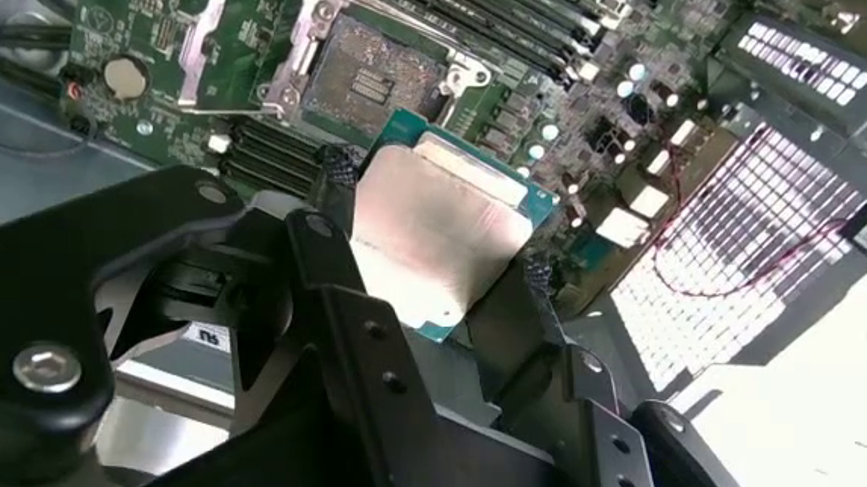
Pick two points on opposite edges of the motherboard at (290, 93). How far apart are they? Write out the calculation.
Physical span: about 31.6 cm
Edges: (65, 93), (705, 93)
Apparent span = 705 - 65 = 640 px
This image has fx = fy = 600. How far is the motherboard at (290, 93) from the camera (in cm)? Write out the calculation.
Distance from the camera = focal length * physical span / apparent span = 600 * 31.6 / 640 = 29.6 cm
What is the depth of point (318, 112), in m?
0.31
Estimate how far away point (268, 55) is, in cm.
29.6
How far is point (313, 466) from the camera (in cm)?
6.9
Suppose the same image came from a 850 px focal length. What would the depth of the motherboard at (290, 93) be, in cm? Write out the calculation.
Distance from the camera = focal length * physical span / apparent span = 850 * 31.6 / 640 = 42.0 cm
